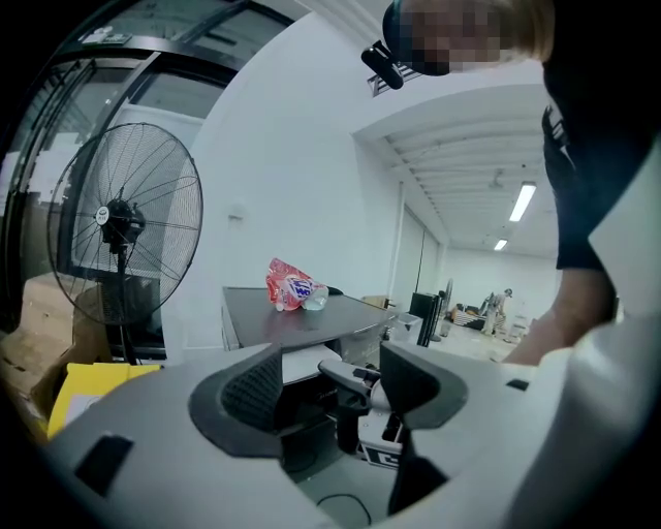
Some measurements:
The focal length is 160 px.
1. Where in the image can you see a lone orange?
This photo doesn't show any lone orange.
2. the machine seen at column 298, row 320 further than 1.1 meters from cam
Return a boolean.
False
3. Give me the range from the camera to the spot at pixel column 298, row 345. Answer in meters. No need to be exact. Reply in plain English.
Looking through the camera, the spot at pixel column 298, row 345 is about 0.3 meters away.
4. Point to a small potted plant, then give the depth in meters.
I can't find the small potted plant in this picture.
